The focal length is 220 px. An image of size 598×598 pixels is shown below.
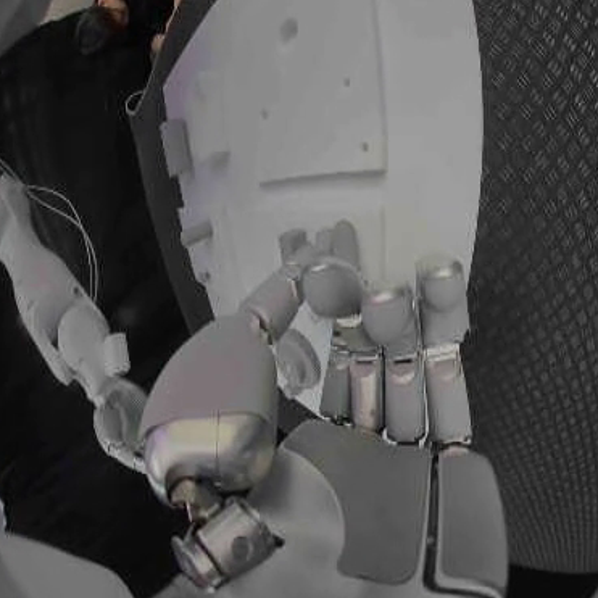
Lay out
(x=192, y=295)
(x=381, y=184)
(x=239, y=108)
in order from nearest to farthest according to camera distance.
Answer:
(x=381, y=184)
(x=239, y=108)
(x=192, y=295)

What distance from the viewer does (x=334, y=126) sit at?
0.106 metres

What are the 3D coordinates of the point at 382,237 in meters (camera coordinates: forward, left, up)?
(0.116, -0.047, 0.028)

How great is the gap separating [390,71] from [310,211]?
0.273 ft

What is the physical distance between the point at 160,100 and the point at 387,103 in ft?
1.262

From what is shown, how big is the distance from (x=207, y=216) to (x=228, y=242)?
0.136 ft

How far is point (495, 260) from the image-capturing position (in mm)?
83

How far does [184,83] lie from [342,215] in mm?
251

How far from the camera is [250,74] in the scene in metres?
0.131

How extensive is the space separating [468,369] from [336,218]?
0.117 m

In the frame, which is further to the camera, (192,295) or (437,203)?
(192,295)

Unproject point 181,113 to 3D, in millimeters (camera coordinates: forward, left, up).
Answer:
(224, 156, 191)

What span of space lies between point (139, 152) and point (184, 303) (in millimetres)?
366

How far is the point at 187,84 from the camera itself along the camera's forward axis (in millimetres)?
196

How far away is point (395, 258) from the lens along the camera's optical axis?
119 mm

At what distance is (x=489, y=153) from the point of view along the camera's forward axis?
6.9 centimetres

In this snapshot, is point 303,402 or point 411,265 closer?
point 411,265

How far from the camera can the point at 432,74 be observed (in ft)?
0.221

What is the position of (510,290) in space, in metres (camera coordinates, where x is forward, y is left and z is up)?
(0.081, -0.110, 0.003)

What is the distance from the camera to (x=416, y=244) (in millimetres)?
107

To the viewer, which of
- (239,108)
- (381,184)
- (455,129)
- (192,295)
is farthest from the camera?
(192,295)

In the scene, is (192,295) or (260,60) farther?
(192,295)

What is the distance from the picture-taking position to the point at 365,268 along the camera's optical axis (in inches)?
5.07
